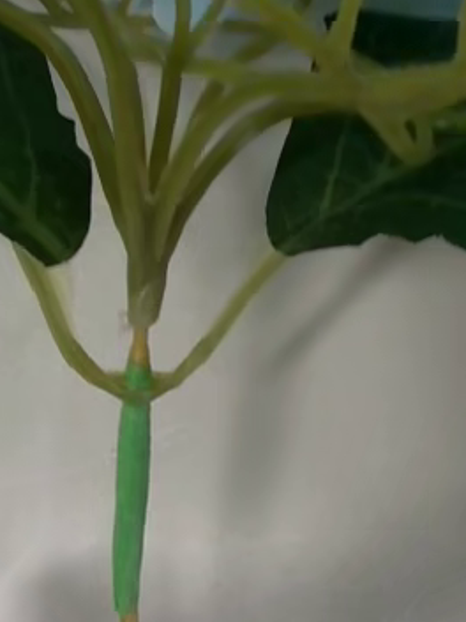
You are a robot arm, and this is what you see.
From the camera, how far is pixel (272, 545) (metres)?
Relative to the camera, pixel (272, 545) sits at a depth of 0.116 m.
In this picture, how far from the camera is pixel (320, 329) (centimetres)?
Pixel (320, 329) is at a depth of 10.9 cm.
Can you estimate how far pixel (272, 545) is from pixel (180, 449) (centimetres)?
The estimated distance from pixel (272, 545) to pixel (180, 449) is 2.2 cm.
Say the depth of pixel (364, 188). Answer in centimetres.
Looking through the camera, pixel (364, 188) is about 7.6 cm away.
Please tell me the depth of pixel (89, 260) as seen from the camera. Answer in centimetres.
In camera coordinates, pixel (89, 260) has a depth of 11.2 cm.
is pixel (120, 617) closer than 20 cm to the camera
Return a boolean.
True
